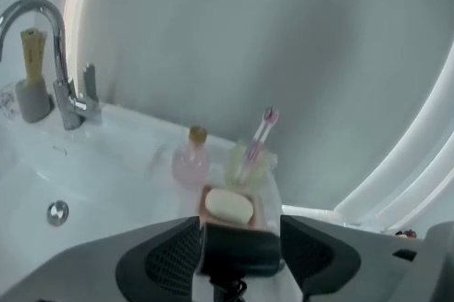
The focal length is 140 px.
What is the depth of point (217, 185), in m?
0.298
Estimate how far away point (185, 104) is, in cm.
39.8
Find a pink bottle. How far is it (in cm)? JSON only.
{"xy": [190, 162], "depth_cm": 25.1}
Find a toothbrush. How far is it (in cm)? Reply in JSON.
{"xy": [271, 115], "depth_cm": 28.5}
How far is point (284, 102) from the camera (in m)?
0.425
